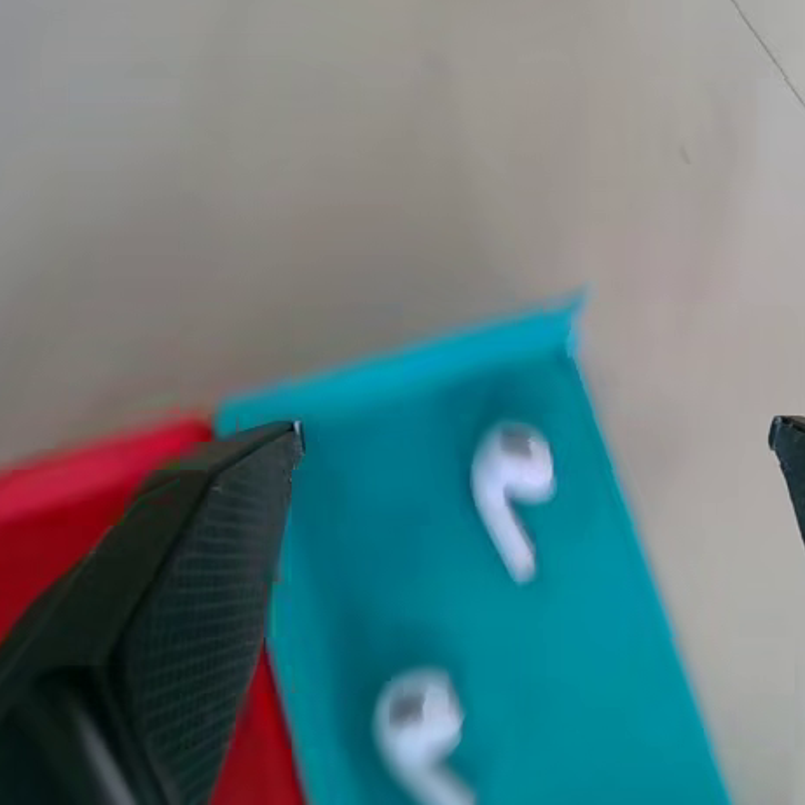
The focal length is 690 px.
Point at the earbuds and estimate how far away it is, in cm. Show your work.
Location: (510, 496)
Edge pixels: (512, 421), (512, 577)
Apparent span = 577 - 421 = 156 px
Actual span ≈ 3.7 cm
Distance from the camera = focal length · actual span / apparent span = 690 · 3.7 / 156 = 16.4 cm
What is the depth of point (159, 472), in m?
0.07
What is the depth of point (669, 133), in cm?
20.4
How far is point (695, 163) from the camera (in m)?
0.20
